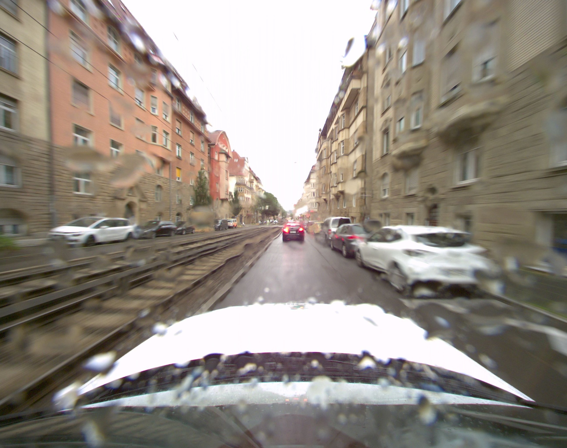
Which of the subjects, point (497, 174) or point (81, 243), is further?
point (81, 243)

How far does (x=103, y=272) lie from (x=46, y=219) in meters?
12.4

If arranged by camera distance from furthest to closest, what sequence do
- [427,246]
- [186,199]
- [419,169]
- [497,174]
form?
[186,199]
[419,169]
[497,174]
[427,246]

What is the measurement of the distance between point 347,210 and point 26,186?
26.7 metres

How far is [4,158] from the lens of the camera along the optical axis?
12.1 m

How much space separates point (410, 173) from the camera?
1273 centimetres

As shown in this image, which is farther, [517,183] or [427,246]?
[517,183]

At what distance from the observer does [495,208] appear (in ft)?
23.5

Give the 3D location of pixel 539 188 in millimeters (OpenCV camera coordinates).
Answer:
(7007, -946, 5908)

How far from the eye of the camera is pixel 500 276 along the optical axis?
18.5 ft

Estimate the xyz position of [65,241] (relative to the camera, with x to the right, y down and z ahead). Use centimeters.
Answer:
(-1191, 101, 1138)

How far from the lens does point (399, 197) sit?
1359 cm

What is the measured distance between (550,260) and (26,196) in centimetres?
2428

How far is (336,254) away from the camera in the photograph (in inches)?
399

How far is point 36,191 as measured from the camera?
13.4m

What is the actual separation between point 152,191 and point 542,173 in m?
29.5

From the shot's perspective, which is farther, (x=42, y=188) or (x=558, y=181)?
(x=42, y=188)

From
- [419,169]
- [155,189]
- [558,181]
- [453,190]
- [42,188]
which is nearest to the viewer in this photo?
[558,181]

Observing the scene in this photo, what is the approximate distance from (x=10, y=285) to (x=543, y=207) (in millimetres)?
13827

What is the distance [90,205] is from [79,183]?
170cm

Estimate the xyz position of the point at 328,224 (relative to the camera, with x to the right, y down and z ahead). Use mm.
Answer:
(2602, 120, 13343)

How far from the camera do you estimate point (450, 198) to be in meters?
9.19

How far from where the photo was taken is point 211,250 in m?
11.5
